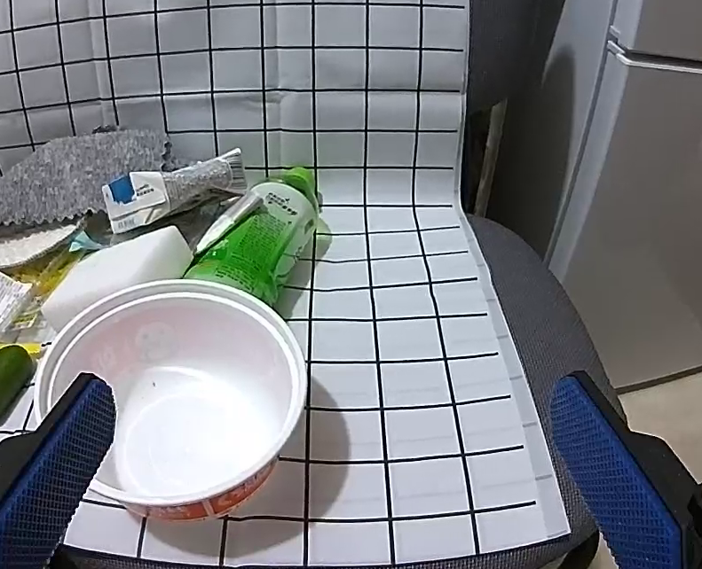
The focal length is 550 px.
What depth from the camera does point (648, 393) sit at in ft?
2.922

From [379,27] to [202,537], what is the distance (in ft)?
1.281

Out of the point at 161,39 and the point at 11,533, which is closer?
the point at 11,533

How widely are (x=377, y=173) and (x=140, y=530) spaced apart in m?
0.347

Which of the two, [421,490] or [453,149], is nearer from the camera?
[421,490]

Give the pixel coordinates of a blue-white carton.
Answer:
[148, 192]

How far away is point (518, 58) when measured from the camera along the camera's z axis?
1.428 feet

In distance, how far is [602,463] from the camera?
90 mm

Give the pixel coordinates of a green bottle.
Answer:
(264, 237)

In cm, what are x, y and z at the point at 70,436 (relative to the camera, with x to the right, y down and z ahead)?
(-5.1, 2.9, 8.9)

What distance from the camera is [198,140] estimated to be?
457 millimetres

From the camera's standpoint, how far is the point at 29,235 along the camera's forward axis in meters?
0.413

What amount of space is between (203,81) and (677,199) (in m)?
0.507

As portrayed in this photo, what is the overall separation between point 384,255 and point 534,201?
26.7 centimetres

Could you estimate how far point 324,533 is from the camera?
11.20 inches

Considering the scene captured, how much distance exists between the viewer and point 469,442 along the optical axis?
32.6 centimetres

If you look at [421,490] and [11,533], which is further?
[421,490]

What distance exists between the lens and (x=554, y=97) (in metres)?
0.557

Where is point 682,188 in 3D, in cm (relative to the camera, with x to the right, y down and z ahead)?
(36.5, -9.7, 51.9)

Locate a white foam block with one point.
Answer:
(122, 272)
